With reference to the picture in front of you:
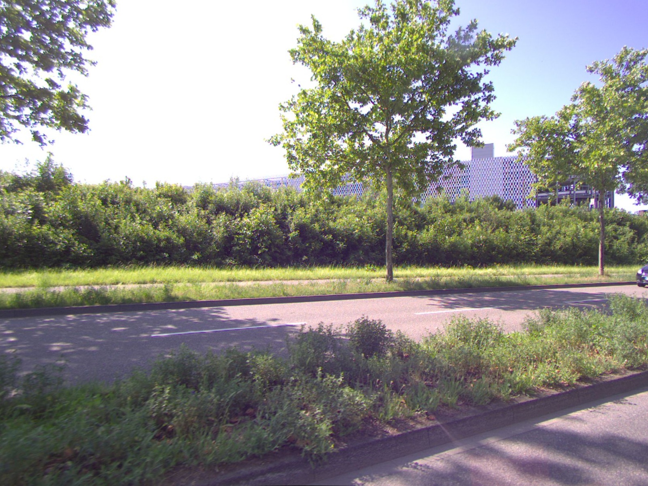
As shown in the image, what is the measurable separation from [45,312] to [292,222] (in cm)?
1927

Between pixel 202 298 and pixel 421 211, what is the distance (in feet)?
99.9

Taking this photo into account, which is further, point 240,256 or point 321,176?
point 240,256

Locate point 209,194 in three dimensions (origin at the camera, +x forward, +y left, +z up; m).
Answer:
(26.65, 7.77, 3.15)

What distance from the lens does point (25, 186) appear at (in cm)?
2284

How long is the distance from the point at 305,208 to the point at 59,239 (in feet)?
50.9

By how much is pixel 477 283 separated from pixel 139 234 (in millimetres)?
16865

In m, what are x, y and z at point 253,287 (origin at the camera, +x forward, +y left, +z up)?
(11.80, 2.12, -1.27)

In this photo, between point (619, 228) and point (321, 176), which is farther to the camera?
point (619, 228)

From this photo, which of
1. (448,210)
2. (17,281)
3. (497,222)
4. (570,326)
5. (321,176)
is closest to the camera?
(570,326)

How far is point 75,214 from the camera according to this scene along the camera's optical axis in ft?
69.9

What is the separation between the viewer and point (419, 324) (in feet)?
25.7

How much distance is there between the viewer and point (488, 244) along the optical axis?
35.1 m

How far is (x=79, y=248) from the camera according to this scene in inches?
733

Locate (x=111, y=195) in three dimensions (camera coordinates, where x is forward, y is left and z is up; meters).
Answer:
(24.03, 13.06, 2.78)

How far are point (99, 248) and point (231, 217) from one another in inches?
309

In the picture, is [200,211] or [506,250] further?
[506,250]

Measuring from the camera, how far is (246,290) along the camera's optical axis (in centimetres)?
1102

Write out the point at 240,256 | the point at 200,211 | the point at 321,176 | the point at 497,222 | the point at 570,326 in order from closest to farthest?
the point at 570,326
the point at 321,176
the point at 240,256
the point at 200,211
the point at 497,222

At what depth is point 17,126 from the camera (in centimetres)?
1164

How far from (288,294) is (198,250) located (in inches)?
515

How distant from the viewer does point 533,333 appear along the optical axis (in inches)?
229

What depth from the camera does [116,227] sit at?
848 inches
